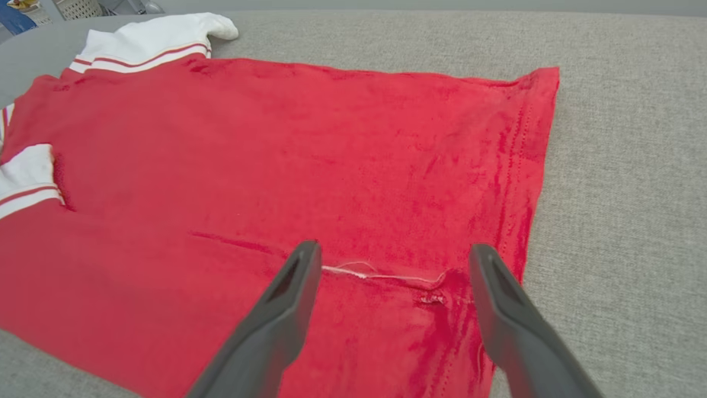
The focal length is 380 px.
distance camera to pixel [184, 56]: 33.6 cm
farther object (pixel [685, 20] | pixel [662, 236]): Pixel [685, 20]
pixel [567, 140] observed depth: 21.1 cm
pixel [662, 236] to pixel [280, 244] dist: 19.3 cm
